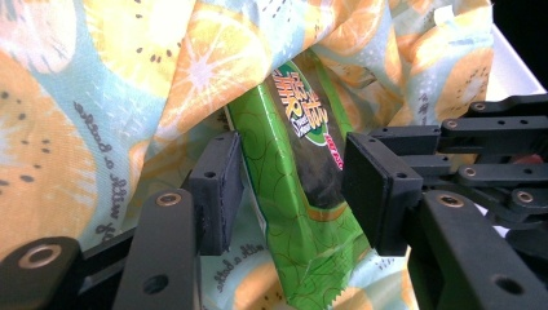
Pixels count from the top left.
1. Can you tell how far the spot at (440, 56) is from the camera?
[A] 0.062 m [B] 0.100 m [C] 0.260 m [D] 0.161 m
[D] 0.161 m
2. The spot at (433, 225) — depth?
[A] 0.061 m [B] 0.029 m [C] 0.042 m [D] 0.089 m
[A] 0.061 m
3. Which is closer to the camera if you compare the spot at (231, 111) and the spot at (443, 167)?
[A] the spot at (231, 111) [B] the spot at (443, 167)
[A] the spot at (231, 111)
4. Kindly provide the distance between the spot at (443, 167) and the spot at (231, 111).
[A] 0.072 m [B] 0.161 m [C] 0.108 m
[C] 0.108 m
5. How far is the spot at (440, 56) from the spot at (287, 215)?
[A] 0.020 m [B] 0.069 m [C] 0.037 m [D] 0.131 m
[D] 0.131 m
6. Tell me how far into the scene the spot at (465, 146) sits, measured from the camera.
[A] 0.344 m [B] 0.160 m
[B] 0.160 m
